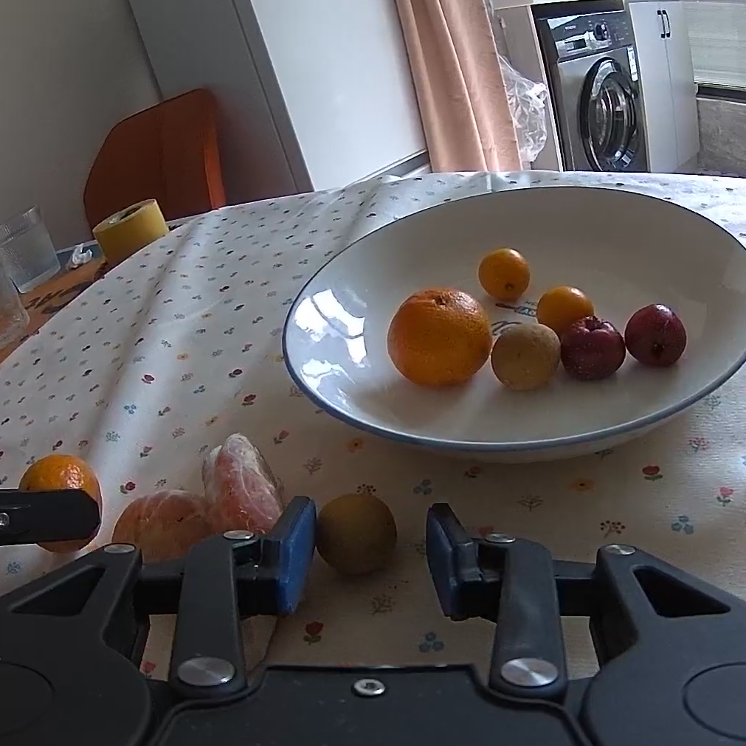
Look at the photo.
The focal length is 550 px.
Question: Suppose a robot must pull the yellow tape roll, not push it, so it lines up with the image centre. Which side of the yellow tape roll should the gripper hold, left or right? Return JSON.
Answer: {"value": "right"}

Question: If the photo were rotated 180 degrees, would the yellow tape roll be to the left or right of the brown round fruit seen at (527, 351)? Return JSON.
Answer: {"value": "right"}

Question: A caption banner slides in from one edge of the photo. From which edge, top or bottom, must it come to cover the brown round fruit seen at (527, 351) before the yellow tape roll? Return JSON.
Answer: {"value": "bottom"}

